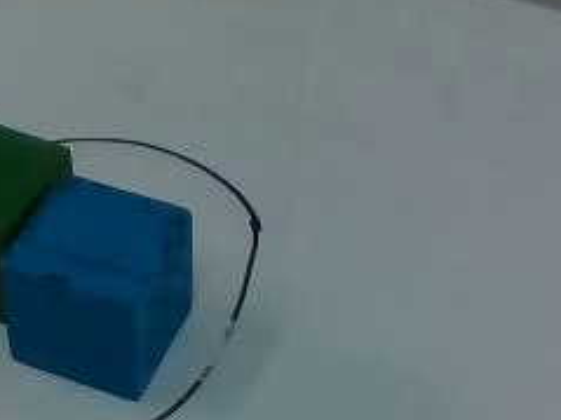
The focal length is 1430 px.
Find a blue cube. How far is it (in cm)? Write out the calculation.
Pixel: (97, 275)
Edges: (64, 377), (128, 193)
Apparent span = sqrt((128 - 64)**2 + (377 - 193)**2) = 195 px
True span ~ 6.7 cm
Depth = focal length * true span / apparent span = 1430 * 6.7 / 195 = 49.1 cm
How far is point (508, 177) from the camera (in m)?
0.562
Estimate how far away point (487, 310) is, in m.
0.515
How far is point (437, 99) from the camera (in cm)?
59.5
